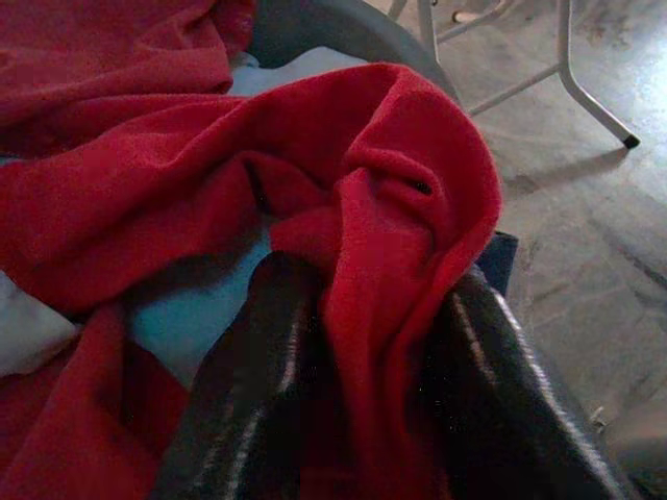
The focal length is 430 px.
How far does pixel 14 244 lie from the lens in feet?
0.30

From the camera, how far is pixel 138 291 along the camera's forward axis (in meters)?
0.10

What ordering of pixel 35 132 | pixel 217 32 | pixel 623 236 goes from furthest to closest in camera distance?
pixel 623 236
pixel 217 32
pixel 35 132

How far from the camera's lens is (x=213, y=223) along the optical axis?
9.7 cm

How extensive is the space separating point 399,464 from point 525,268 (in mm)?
793

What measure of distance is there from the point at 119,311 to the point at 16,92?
76mm

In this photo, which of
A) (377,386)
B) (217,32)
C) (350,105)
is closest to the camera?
(377,386)

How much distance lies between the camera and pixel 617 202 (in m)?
0.85

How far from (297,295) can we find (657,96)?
127.1cm

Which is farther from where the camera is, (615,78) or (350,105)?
(615,78)

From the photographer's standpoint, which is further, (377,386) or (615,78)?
(615,78)

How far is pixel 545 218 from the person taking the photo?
32.76 inches

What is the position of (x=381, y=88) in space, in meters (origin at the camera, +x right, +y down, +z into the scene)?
(0.010, -0.035, 0.089)

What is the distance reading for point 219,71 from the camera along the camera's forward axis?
185mm

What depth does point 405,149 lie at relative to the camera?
0.262ft

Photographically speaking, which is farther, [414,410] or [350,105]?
[350,105]

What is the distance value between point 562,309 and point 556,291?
0.04 m

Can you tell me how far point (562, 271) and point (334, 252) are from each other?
0.81 meters

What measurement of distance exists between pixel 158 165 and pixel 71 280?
0.03 m

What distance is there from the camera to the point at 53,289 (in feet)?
0.31

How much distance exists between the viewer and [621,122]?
0.96 metres

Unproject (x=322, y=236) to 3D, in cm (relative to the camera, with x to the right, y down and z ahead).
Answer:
(-0.3, -0.2, 8.2)

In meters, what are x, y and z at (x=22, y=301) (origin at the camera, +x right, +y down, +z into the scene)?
(-0.071, 0.012, 0.094)
